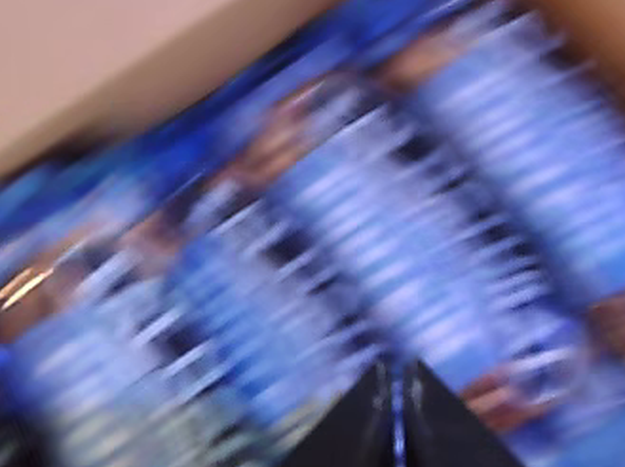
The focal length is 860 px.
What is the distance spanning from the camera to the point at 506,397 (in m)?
0.193

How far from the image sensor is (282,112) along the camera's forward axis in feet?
0.708

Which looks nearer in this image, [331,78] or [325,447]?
[325,447]

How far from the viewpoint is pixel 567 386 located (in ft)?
0.633

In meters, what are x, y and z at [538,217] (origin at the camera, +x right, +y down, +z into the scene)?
(0.054, -0.004, 0.202)

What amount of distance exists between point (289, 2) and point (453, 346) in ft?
0.298

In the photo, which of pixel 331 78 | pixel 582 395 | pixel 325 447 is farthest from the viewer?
pixel 331 78

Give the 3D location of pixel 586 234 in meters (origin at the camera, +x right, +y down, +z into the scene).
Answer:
(0.065, 0.000, 0.200)

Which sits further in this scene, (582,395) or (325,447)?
(582,395)

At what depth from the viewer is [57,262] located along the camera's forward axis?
0.209 meters

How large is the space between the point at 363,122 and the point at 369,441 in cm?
12.0

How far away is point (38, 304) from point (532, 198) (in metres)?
0.119

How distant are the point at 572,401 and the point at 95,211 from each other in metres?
0.120

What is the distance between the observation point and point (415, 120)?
212 mm

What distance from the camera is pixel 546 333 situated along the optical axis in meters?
0.196

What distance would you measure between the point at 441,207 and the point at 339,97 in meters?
0.039

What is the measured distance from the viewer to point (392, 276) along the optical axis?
0.660 feet

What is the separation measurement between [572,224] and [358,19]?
0.076 metres

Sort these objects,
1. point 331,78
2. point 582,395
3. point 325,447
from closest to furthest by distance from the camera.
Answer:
point 325,447, point 582,395, point 331,78

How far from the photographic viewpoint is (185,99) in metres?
0.216

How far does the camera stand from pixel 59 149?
8.16 inches

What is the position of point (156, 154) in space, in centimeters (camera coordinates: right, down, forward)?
(-3.8, -2.0, 21.5)
